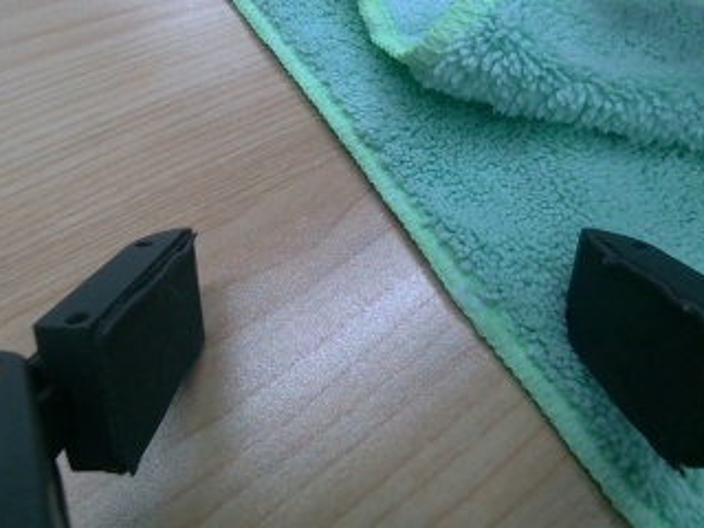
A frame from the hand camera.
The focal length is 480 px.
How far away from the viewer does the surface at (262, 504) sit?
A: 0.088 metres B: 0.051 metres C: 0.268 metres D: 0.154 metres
A

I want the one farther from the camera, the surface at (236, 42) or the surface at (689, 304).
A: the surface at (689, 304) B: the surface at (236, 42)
B

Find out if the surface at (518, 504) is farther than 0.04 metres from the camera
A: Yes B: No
A

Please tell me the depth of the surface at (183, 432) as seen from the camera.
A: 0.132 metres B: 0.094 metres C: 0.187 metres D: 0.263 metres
B

